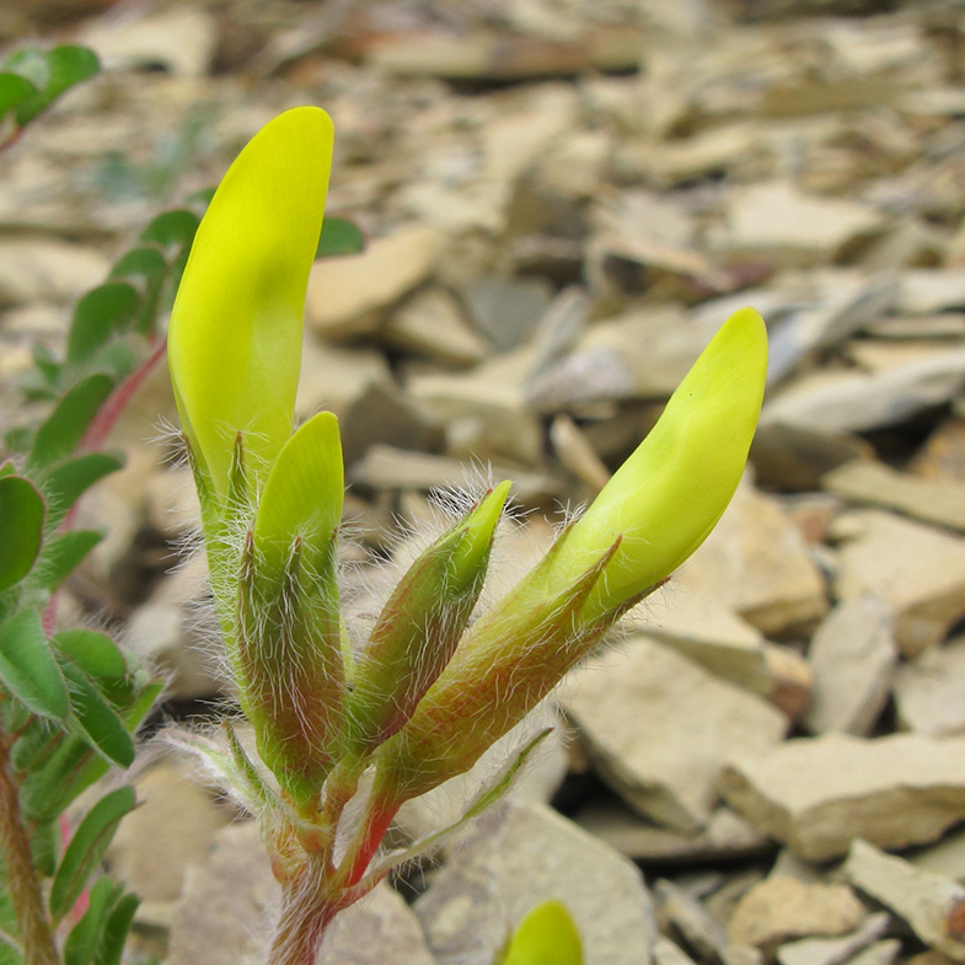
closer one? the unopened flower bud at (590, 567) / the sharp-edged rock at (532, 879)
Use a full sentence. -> Between the unopened flower bud at (590, 567) and the sharp-edged rock at (532, 879), the one that comes first in depth is the unopened flower bud.
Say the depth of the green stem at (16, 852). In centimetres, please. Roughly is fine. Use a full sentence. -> The green stem at (16, 852) is at a depth of 9 centimeters.
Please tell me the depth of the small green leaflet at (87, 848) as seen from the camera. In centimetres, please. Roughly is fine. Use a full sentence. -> Measured from the camera, the small green leaflet at (87, 848) is 9 centimeters away.
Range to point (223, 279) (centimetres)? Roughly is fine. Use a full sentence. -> The camera is separated from point (223, 279) by 8 centimeters.
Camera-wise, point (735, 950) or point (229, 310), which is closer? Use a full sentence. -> Of the two, point (735, 950) and point (229, 310), the one nearest the camera is point (229, 310).
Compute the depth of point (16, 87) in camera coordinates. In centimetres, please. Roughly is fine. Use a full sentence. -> The picture puts point (16, 87) at a depth of 11 centimeters.
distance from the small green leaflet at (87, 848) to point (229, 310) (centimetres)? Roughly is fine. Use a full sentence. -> distance from the small green leaflet at (87, 848) to point (229, 310) is roughly 3 centimeters
